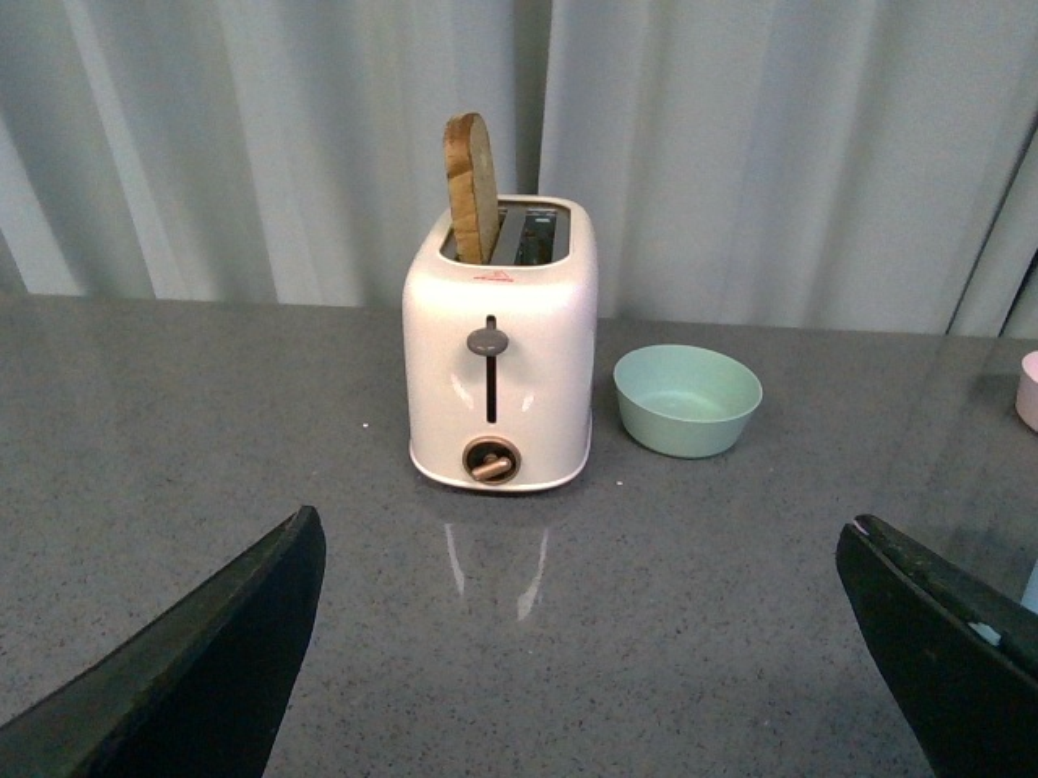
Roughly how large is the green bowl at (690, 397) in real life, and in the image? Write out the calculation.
Physical span ≈ 11.4 cm
Opposite edges: (620, 401), (759, 401)
Span in the image = 759 - 620 = 139 px
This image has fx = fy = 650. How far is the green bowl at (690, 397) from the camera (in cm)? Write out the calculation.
Distance = focal length × physical span / span in the image = 650 × 11.4 / 139 = 53.3 cm
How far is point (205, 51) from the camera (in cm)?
62.8
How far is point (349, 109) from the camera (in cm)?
65.7
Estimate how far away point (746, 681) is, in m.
0.35
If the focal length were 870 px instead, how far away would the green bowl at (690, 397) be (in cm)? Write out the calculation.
Distance = focal length × physical span / span in the image = 870 × 11.4 / 139 = 71.4 cm
